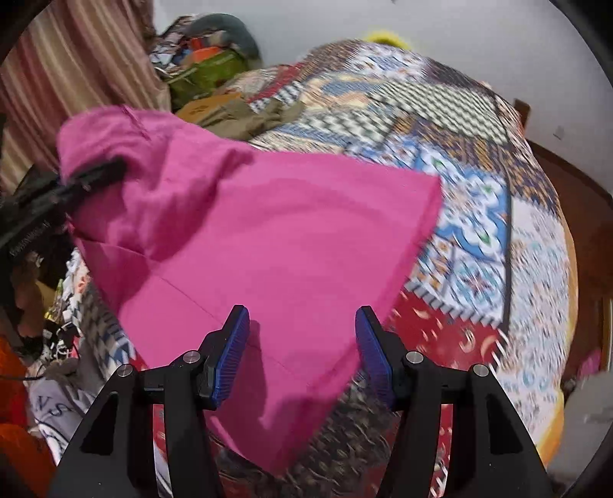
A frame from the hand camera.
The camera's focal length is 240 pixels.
Estimate the real-world distance between the pants at (268, 238) and the surface at (283, 315). Report lengths in m. Just the number.
Answer: 0.062
So which is further, the surface at (433, 164) or the pants at (268, 238)?
Answer: surface at (433, 164)
Tell me how far into the scene the surface at (241, 115) sits, measured from the camera. Report lengths in m. Just the number.
Answer: 0.431
Compute the depth of the surface at (271, 260) in camera coordinates. Report lengths in m. Just the number.
Answer: 0.164
Taking 0.08 metres as the threshold, is the surface at (500, 245) beyond it from the camera? (Y/N)
Answer: Y
How far away does the surface at (351, 397) sit from the point where this was shot in m? Just the number.
Answer: 0.124
